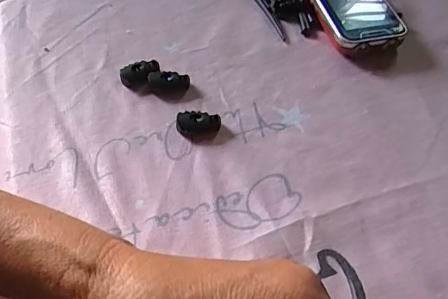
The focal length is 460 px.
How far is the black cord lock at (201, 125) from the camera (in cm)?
30.1
